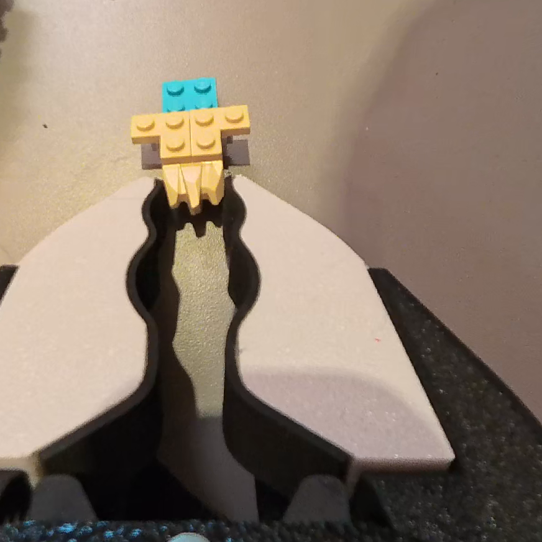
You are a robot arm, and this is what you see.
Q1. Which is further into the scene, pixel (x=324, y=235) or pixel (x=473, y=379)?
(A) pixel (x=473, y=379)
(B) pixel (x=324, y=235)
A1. (B)

